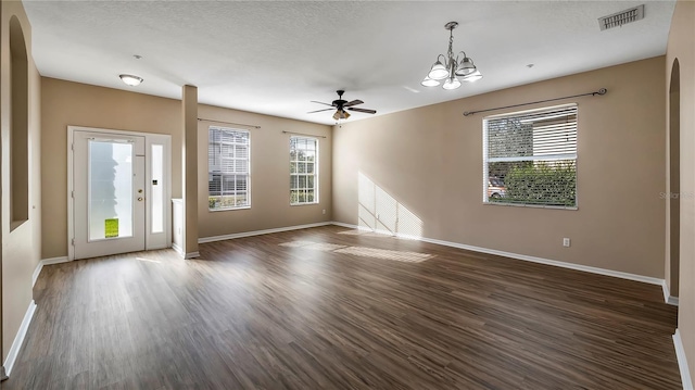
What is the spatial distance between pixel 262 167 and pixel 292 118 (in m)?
1.46

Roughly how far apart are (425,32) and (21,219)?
13.6 feet

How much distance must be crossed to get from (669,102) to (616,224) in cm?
158

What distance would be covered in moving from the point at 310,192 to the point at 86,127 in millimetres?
4652

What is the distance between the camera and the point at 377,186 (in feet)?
24.0

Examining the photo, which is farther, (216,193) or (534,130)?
(216,193)

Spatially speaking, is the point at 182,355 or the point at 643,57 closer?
the point at 182,355

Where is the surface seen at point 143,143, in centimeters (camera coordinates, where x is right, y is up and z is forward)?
(-352, 88, 535)

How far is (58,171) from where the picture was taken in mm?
4652

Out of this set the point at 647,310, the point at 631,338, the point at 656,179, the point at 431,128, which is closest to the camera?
the point at 631,338

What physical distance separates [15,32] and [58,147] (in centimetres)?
274

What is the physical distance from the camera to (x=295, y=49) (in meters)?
3.59

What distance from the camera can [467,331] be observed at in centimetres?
260

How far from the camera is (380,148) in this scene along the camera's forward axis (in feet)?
23.7

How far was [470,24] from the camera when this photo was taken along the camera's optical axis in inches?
118

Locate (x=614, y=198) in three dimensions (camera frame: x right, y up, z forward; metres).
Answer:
(3.52, -0.04, 4.09)

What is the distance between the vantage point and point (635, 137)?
12.8ft

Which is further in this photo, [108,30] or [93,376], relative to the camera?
[108,30]

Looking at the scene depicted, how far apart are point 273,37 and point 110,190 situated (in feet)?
12.8

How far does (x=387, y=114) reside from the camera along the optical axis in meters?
7.04

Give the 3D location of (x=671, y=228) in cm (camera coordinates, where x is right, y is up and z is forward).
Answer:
(347, -36, 331)

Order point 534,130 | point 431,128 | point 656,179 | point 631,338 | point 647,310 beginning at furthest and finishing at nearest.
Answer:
point 431,128 > point 534,130 > point 656,179 > point 647,310 > point 631,338

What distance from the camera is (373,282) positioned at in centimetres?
383
